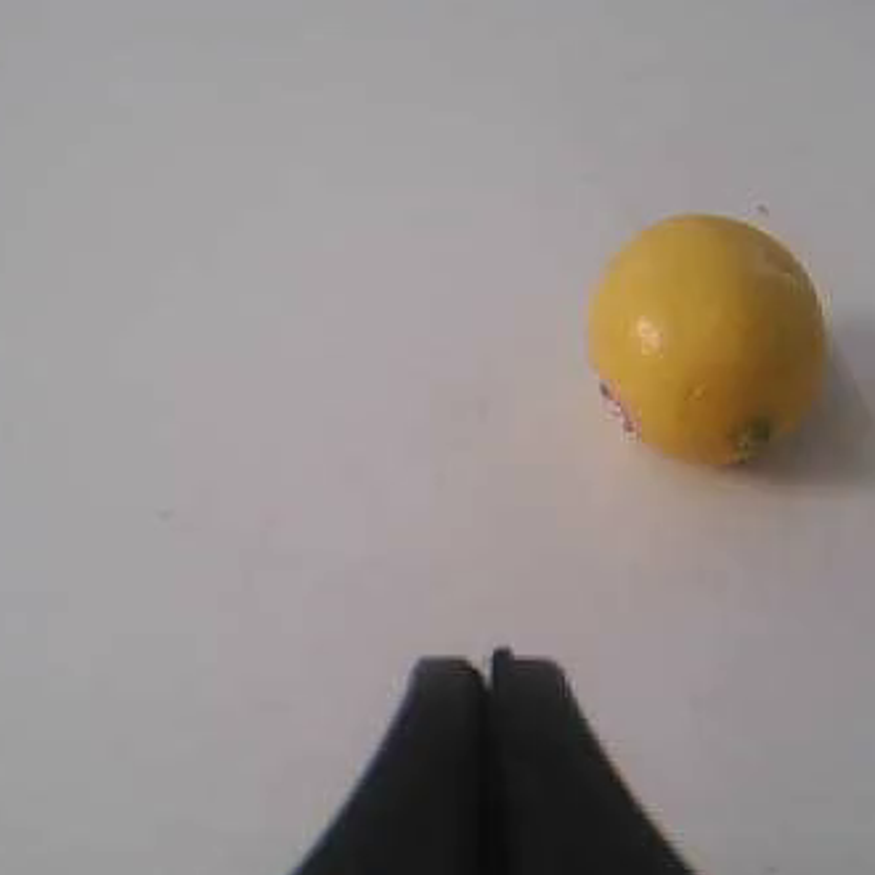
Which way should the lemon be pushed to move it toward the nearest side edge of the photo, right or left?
right
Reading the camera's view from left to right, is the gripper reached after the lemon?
no
